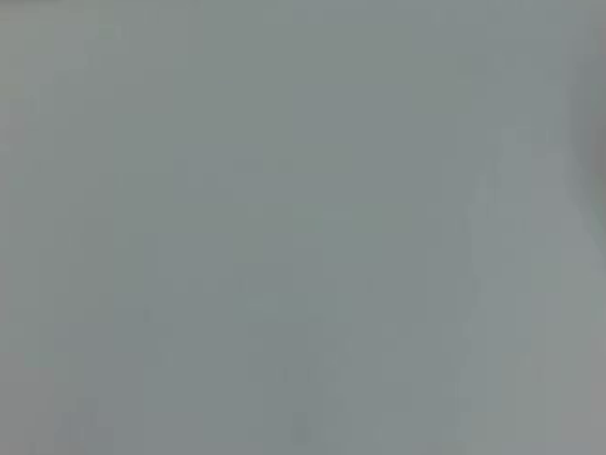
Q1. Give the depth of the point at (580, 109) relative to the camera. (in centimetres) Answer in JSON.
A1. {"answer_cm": 55.2}

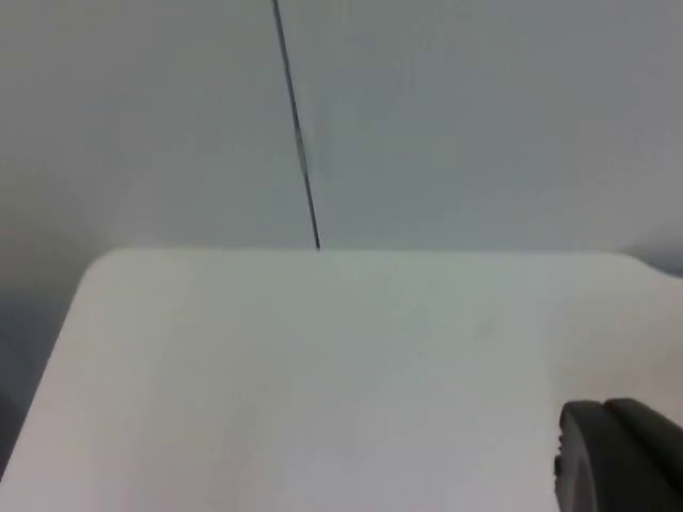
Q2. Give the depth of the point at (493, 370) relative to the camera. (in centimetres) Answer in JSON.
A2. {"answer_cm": 51.2}

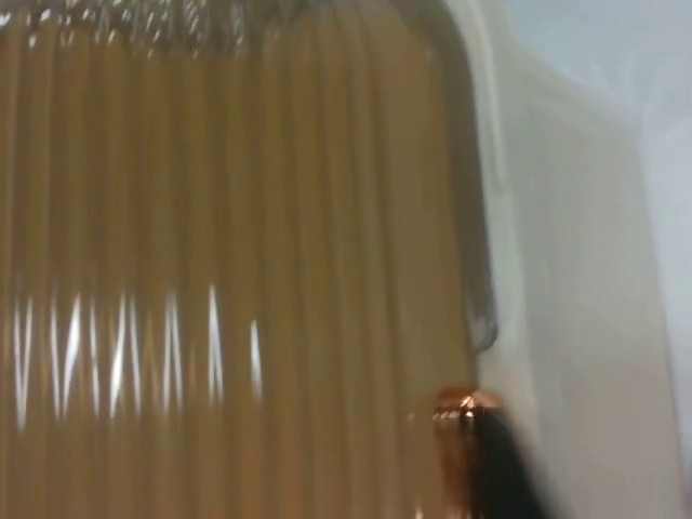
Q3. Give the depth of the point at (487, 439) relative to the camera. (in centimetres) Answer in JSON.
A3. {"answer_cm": 10.3}

